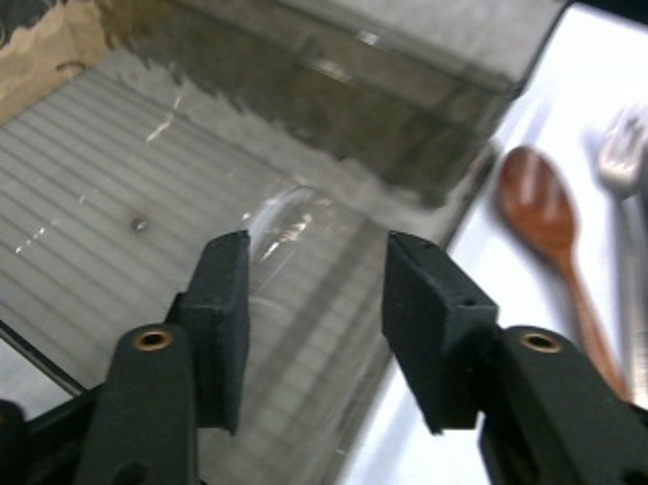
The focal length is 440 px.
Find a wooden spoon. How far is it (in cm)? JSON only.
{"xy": [532, 194], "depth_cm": 23.4}
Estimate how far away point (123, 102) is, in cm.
27.0
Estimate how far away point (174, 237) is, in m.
0.221
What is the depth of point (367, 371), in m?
0.192
